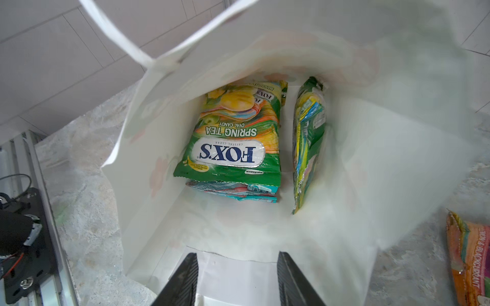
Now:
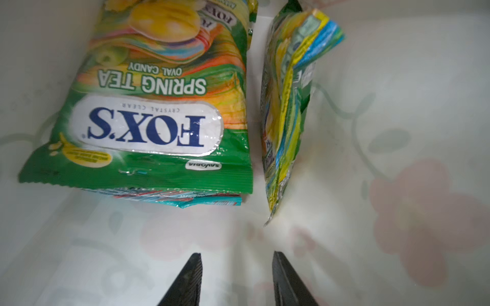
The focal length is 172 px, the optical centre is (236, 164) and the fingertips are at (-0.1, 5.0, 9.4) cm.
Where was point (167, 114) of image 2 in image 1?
[236, 146]
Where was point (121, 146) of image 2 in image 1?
[214, 162]
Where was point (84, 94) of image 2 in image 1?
[199, 138]
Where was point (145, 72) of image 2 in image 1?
[226, 126]
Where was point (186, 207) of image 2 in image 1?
[242, 200]
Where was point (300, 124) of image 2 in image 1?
[309, 148]
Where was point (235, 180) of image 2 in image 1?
[270, 180]
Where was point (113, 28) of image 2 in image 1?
[212, 107]
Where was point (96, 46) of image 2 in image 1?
[204, 115]
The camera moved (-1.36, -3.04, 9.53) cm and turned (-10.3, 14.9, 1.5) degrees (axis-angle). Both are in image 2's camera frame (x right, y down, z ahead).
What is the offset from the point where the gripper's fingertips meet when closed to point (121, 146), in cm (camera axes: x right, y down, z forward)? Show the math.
Match in image 1: (214, 162)
Lens distortion: small
With the camera's turn undone = (214, 162) rotated by (10.3, -14.9, -1.5) degrees = (164, 130)
Disparity in x = 164 - 121 = 43 px
Pixels from centre = 164 - 236 = -72 px
Depth = (focal length · move right - pixels from centre · move ahead) / disparity = (172 · (-1.36) - (-72) · 9.53) / 43 = (-233.92 - (-686.16)) / 43 = 452.24 / 43 = 10.5 cm
Right of the camera = (x - centre x) · depth / focal length = (121 - 236) · 10.5 / 172 = -7.0 cm
Down from the camera = (y - centre y) · depth / focal length = (146 - 164) · 10.5 / 172 = -1.1 cm
Offset = (right, down, depth) - fingertips = (-7.0, -1.1, 10.5) - (-0.1, 5.0, 9.4) = (-6.9, -6.1, 1.1) cm
Between the fingers? no
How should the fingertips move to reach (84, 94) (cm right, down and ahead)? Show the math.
Match in image 1: (199, 138)
Lens distortion: small
With the camera's turn undone = (199, 138) rotated by (10.3, -14.9, -1.5) degrees = (144, 102)
Disparity in x = 144 - 84 = 60 px
Pixels from centre = 144 - 236 = -92 px
Depth = (focal length · move right - pixels from centre · move ahead) / disparity = (172 · (-1.36) - (-92) · 9.53) / 60 = (-233.92 - (-876.76)) / 60 = 642.84 / 60 = 10.7 cm
Right of the camera ≈ -9.4 cm
Down from the camera ≈ -4.1 cm
Offset = (right, down, depth) - fingertips = (-9.4, -4.1, 10.7) - (-0.1, 5.0, 9.4) = (-9.3, -9.1, 1.3) cm
Between the fingers? no
